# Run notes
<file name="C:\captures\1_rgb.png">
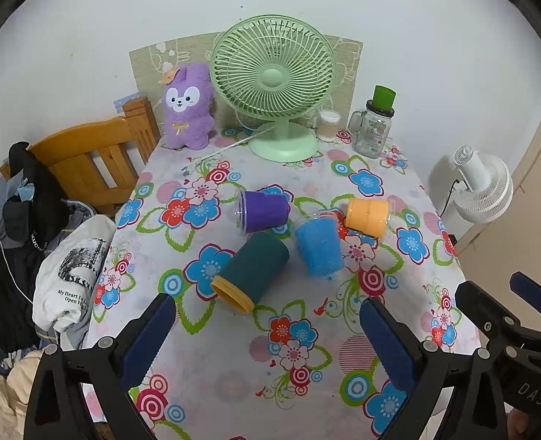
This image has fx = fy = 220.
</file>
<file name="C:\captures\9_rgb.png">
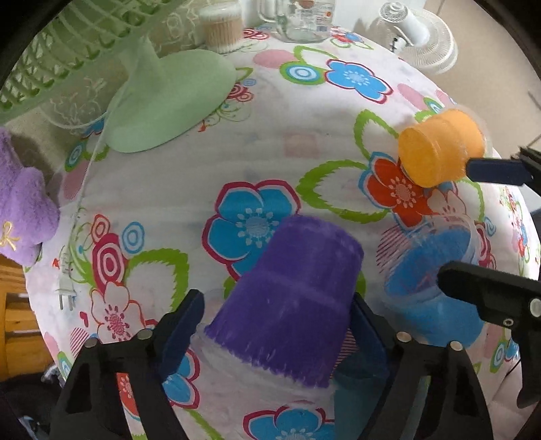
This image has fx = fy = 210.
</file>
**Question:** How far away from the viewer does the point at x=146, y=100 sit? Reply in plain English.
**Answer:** Estimated at 15.2 cm.

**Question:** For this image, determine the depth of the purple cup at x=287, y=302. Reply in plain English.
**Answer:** About 7.8 cm.

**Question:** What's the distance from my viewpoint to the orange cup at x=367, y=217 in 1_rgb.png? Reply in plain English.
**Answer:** I'd say 34.4 cm.

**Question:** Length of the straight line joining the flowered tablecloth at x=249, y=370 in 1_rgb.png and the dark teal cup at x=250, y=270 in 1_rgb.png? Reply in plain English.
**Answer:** Looks like 13.7 cm.

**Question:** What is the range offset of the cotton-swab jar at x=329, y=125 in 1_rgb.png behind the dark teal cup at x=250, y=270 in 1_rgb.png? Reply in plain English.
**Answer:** Looks like 24.6 cm.

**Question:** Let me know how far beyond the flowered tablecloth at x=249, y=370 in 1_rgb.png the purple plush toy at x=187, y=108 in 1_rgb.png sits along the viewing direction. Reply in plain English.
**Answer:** Roughly 21.1 cm farther from the camera.

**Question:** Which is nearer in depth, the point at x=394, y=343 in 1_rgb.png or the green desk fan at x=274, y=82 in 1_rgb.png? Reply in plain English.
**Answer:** the point at x=394, y=343 in 1_rgb.png

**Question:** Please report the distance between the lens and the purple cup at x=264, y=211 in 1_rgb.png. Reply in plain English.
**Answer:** It's 34.6 cm away.

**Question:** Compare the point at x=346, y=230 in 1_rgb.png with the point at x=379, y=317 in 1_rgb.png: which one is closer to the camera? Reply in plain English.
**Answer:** Closer: the point at x=379, y=317 in 1_rgb.png

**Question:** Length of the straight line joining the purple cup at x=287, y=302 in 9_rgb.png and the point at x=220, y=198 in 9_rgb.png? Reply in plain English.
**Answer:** About 10.1 cm.

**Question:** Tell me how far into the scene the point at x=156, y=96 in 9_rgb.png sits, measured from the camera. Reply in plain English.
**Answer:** I'd estimate 15.3 cm.

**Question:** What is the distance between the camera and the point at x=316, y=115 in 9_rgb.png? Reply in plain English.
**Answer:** The camera is 16.7 cm from the point at x=316, y=115 in 9_rgb.png.

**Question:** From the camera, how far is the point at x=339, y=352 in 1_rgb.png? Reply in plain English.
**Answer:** Its depth is about 26.0 cm.

